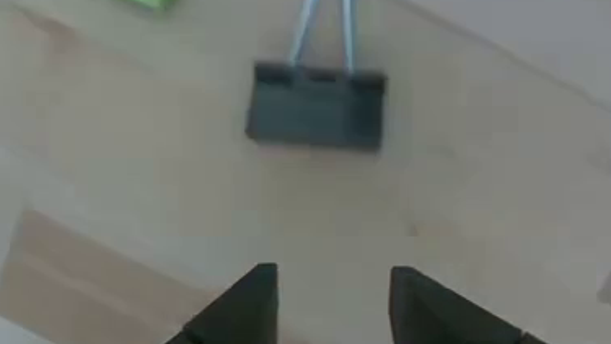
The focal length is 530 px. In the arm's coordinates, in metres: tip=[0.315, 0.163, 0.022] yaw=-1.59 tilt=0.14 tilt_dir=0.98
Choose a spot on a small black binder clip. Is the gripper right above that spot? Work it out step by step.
Small black binder clip: at (316, 105)
Going straight down, the gripper lands at: (340, 224)
Error right in the image: about -0.007 m
Error up in the image: about 0.032 m
Image right, in the arm's axes = (cos(yaw), sin(yaw)) = (cos(-1.59), sin(-1.59)) = (-0.019, -1.000)
Image up, in the arm's axes = (-sin(yaw), cos(yaw)) = (1.000, -0.019)
Move = error right * image right + error up * image up = -0.007 * (-0.019, -1.000) + 0.032 * (1.000, -0.019) = (0.032, 0.006) m
Target = tip + move = (0.315, 0.163) + (0.032, 0.006) = (0.347, 0.169) m
Length of the move = sqrt(0.032^2 + 0.006^2) = 0.033 m
Lined up (within 0.02 m)? 0.033 >= 0.02, so no
